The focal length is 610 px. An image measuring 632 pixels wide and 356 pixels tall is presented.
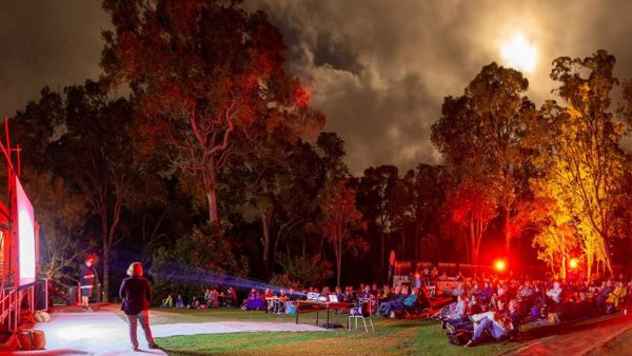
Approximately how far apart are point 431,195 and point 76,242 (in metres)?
27.0

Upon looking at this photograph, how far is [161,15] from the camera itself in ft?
89.1

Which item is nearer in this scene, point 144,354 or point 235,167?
point 144,354

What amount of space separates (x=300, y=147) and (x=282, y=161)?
354cm

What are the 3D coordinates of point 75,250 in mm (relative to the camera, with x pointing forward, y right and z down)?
(35000, -13915, 4172)

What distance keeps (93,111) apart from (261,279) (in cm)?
1417

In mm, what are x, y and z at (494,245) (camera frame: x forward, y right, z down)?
(50250, 14820, 5639)

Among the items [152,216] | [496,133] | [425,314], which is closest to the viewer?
[425,314]

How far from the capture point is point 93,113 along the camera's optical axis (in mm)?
35531

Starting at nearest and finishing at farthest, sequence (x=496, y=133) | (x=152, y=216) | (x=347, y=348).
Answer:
(x=347, y=348), (x=496, y=133), (x=152, y=216)

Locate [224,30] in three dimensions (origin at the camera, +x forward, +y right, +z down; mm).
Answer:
(27125, -4083, -6631)

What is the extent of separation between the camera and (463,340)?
12055 mm

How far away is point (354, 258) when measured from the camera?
48062mm

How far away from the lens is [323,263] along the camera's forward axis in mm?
32562

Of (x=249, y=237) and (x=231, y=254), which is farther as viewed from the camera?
(x=249, y=237)

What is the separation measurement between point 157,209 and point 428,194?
21045mm

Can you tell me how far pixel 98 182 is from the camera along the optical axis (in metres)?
36.9

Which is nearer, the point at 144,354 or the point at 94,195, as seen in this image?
the point at 144,354

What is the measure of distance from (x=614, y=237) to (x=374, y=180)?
18.6m

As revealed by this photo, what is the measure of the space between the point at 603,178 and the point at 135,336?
24.3m

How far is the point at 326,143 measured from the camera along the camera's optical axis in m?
41.2

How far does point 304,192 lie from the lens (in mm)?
40062

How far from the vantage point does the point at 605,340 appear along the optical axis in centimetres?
1262
